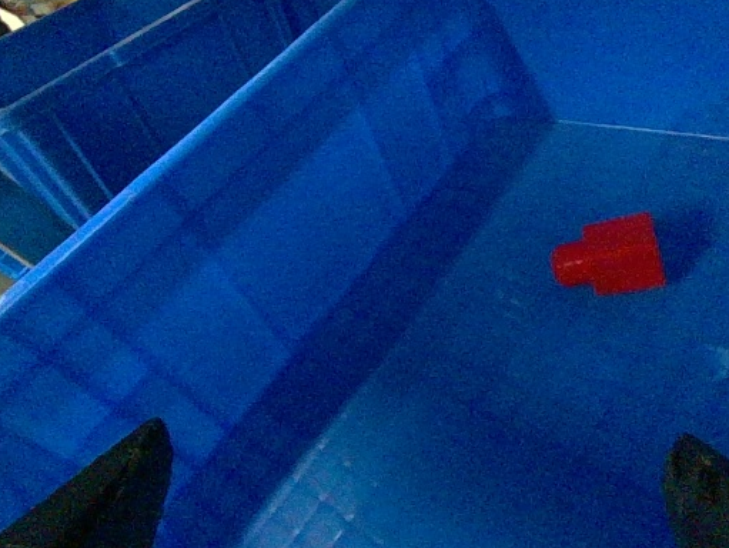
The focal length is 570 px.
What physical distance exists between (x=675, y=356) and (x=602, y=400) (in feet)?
0.14

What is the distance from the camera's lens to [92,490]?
0.08 meters

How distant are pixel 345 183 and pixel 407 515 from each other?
8.10 inches

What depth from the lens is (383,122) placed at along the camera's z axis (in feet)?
1.27

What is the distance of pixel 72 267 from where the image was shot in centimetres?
26.1

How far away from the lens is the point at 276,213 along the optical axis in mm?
341

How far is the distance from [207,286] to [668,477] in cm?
26.2

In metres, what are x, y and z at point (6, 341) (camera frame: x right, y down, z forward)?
(-0.156, 0.030, 0.249)

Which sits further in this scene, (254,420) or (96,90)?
(96,90)

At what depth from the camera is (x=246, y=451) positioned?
337 mm

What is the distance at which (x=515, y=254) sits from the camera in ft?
1.19

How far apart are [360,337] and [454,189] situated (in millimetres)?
131

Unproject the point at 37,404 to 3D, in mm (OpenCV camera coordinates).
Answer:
(-149, 60, 260)

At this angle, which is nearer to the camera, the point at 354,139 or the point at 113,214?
the point at 113,214

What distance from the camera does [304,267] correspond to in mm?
370

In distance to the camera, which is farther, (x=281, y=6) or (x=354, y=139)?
(x=281, y=6)

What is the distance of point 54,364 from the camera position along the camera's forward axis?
0.26 m

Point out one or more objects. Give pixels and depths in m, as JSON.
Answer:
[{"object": "block", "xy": [612, 256], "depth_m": 0.306}]
